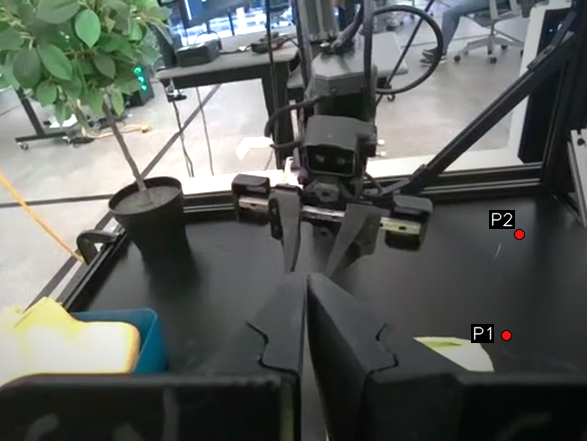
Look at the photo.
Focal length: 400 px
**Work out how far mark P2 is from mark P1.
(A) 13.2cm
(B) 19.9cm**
B

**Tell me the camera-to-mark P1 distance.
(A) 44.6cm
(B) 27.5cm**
A

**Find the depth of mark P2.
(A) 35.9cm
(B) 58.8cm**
B

